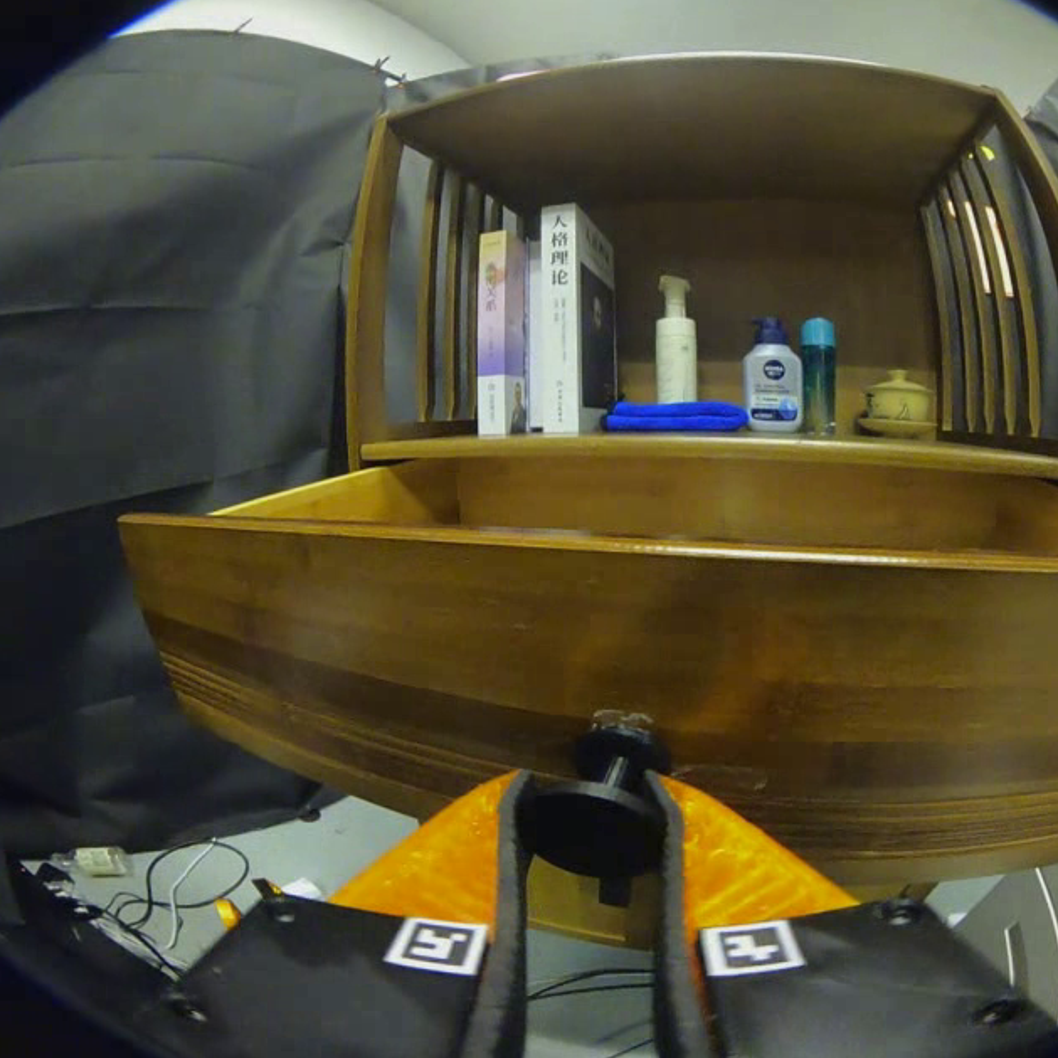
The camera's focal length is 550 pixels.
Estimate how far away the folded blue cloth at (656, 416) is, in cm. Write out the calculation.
Actual span ≈ 13.4 cm
Edges: (606, 415), (746, 418)
Span in the image = √((746 - 606)² + (418 - 415)²) = 140 px
Depth = focal length · actual span / span in the image = 550 · 13.4 / 140 = 52.6 cm
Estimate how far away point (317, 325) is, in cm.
83.6
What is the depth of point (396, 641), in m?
0.172
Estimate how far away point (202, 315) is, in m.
0.674
